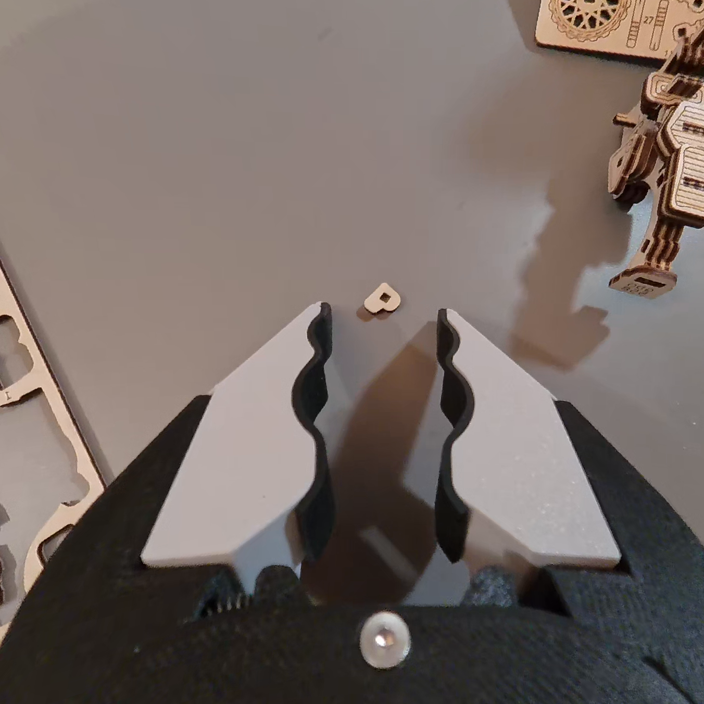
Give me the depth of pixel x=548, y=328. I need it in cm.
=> 15.1 centimeters
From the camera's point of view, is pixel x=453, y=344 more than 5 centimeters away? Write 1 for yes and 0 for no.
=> 1
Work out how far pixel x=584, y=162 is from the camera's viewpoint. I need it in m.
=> 0.166 meters
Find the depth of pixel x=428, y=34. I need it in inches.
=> 7.2 inches
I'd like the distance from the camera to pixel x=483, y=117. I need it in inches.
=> 6.8 inches
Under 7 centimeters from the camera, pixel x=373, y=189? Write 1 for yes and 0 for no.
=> 0
